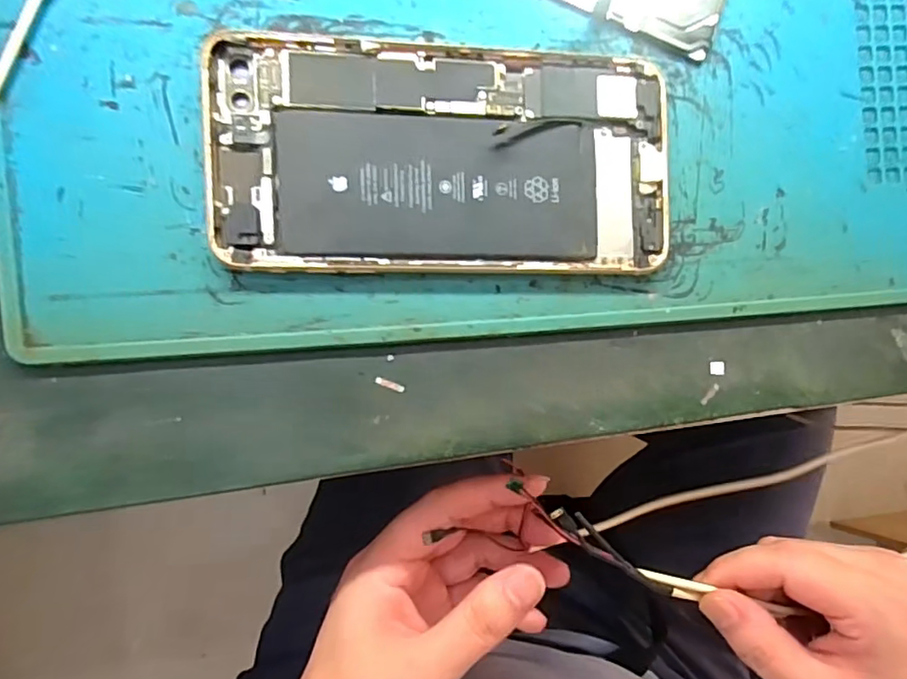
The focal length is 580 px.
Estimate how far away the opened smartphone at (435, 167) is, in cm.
20.4
